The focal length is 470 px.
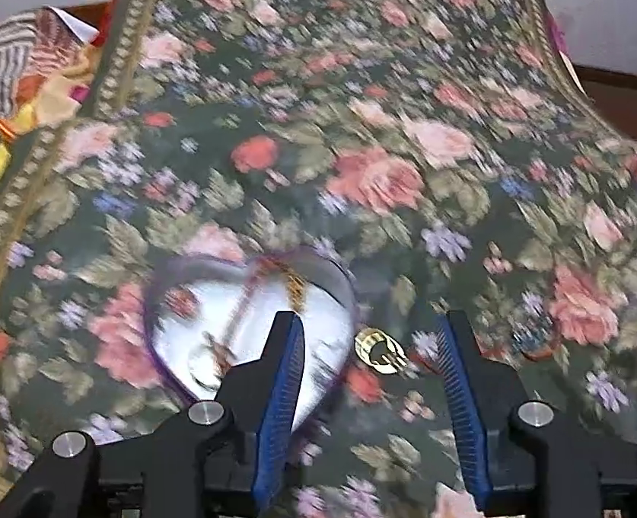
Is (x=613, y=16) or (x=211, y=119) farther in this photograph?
(x=613, y=16)

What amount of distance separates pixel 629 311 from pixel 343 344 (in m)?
0.192

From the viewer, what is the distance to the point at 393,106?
0.343 meters

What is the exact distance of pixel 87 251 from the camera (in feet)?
0.817

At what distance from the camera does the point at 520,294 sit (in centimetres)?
26.7

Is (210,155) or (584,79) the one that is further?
(584,79)

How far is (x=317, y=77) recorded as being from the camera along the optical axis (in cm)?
43.5

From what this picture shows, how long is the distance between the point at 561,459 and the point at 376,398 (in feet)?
0.544

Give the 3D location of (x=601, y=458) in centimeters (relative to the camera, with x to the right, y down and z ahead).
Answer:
(4.6, 3.5, 6.3)

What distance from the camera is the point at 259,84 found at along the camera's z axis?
1.652 ft

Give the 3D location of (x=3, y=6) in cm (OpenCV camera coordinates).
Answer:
(-115.7, -83.1, 119.9)

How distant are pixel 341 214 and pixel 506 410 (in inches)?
7.84

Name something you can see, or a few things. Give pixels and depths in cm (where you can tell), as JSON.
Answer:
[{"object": "heart-shaped purple box", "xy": [250, 326], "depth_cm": 21.5}, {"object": "floral bedspread", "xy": [340, 82]}]

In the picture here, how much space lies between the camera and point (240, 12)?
1.844 ft

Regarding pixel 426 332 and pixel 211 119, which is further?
pixel 211 119

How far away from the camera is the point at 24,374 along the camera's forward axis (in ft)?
0.664

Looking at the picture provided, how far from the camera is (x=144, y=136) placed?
303mm

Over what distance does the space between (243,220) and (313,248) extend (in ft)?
0.152
